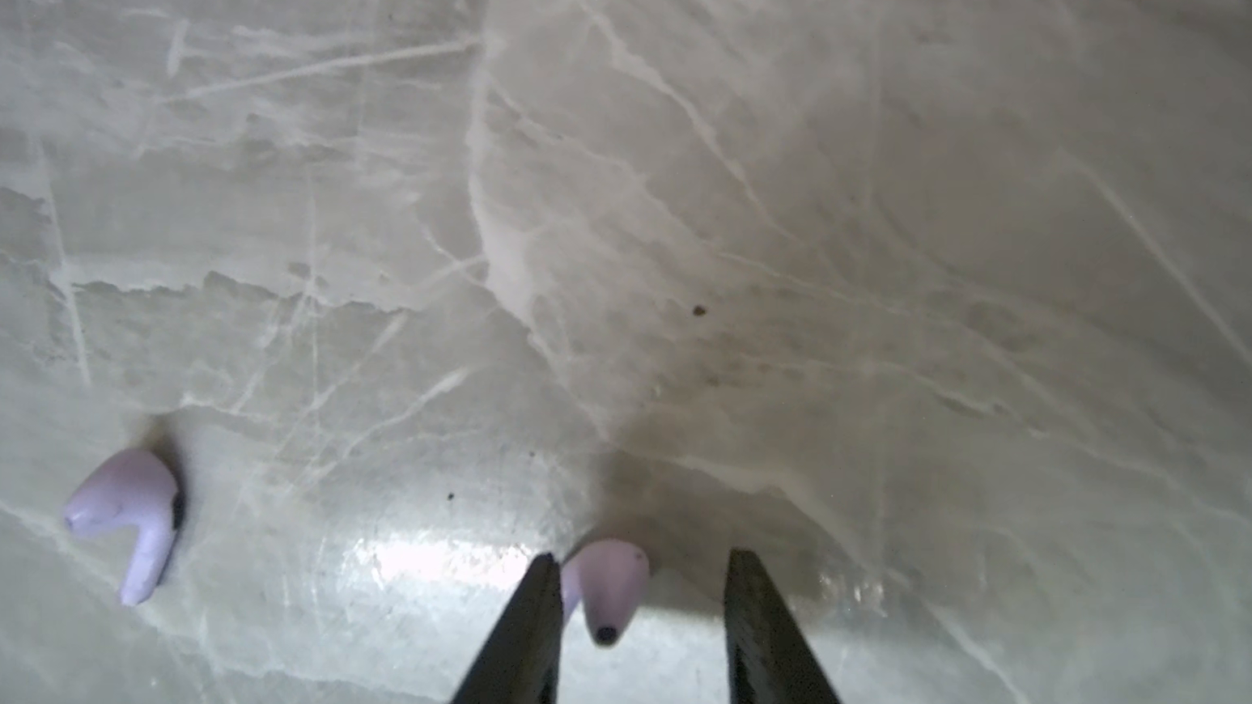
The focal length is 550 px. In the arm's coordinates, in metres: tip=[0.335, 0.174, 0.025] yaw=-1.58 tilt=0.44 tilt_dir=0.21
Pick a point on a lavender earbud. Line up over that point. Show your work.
Lavender earbud: pixel (126, 494)
Where the gripper would land: (643, 546)
Gap right in the picture ~ -0.103 m
Gap up in the picture ~ 0.008 m
Picture right, in the arm's axes = (cos(yaw), sin(yaw)) = (cos(-1.58), sin(-1.58)) = (-0.009, -1.000)
Picture up, in the arm's axes = (-sin(yaw), cos(yaw)) = (1.000, -0.009)
Move = gap right * picture right + gap up * picture up = -0.103 * (-0.009, -1.000) + 0.008 * (1.000, -0.009) = (0.009, 0.103) m
Target = tip + move = (0.335, 0.174) + (0.009, 0.103) = (0.344, 0.277) m
Distance to move = sqrt(0.009**2 + 0.103**2) = 0.103 m
Lined up to begin with (within 0.02 m)? 0.103 >= 0.02, so no
